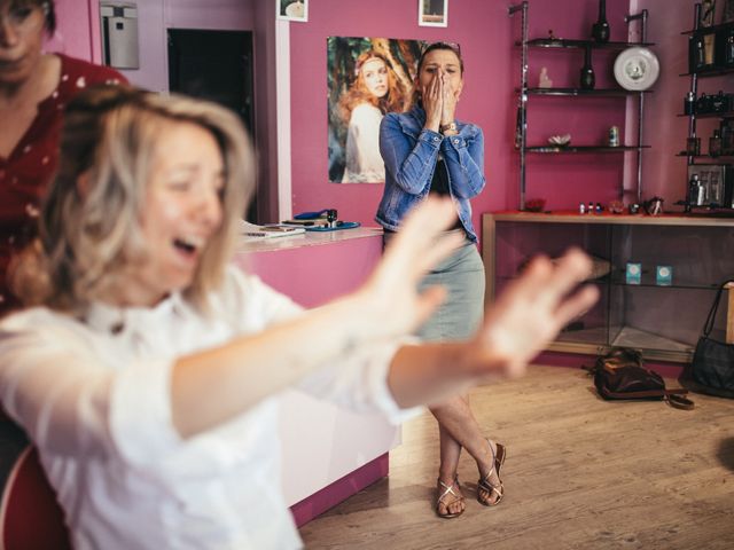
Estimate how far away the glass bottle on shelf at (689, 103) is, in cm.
448.0
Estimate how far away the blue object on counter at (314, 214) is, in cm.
310.6
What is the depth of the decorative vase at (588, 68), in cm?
487.1
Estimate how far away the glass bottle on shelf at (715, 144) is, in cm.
439.5
